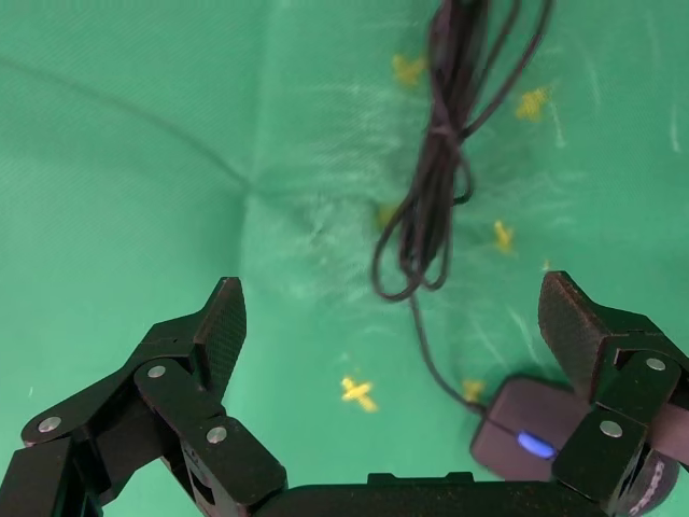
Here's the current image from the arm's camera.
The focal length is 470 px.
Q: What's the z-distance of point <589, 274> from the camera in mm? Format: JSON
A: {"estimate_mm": 222}
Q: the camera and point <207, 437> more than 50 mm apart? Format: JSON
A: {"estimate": true}
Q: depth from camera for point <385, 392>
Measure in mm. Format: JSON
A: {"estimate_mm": 227}
